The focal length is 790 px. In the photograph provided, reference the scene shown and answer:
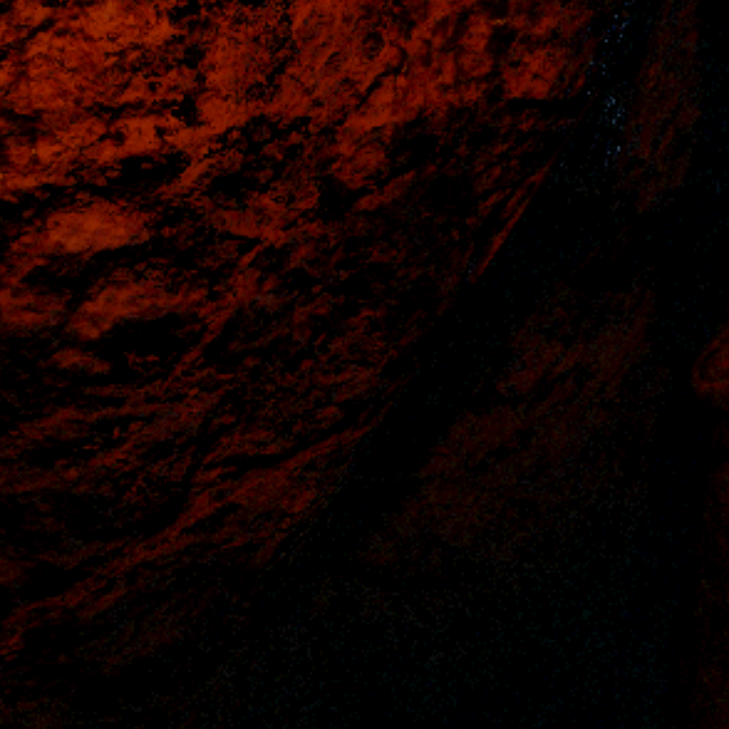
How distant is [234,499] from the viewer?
1.70m

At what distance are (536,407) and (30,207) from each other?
64.1 inches

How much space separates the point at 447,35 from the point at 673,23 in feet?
2.86

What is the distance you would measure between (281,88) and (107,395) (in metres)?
0.61

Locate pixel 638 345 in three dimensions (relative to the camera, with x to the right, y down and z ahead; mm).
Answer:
(766, -54, 2572)

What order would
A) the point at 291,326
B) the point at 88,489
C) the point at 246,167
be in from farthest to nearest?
the point at 291,326, the point at 88,489, the point at 246,167

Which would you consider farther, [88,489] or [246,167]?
[88,489]

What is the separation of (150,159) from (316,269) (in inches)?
16.8

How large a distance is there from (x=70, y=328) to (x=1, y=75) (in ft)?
1.37

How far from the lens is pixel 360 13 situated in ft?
4.55

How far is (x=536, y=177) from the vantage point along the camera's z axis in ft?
5.74

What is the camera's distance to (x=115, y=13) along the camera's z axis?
1109mm

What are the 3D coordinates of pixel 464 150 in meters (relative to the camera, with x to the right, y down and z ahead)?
(0.17, -0.40, 1.57)

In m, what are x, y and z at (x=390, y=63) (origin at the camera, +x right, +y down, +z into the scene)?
(0.03, -0.54, 1.47)

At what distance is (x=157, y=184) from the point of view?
1246 millimetres

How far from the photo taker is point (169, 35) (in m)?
1.16

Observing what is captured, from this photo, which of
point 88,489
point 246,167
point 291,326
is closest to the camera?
point 246,167

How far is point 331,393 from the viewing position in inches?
66.8

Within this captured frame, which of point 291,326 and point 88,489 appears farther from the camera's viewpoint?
point 291,326

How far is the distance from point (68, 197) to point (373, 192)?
0.58m

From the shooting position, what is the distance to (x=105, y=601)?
160 cm

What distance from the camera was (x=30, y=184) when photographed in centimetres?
115
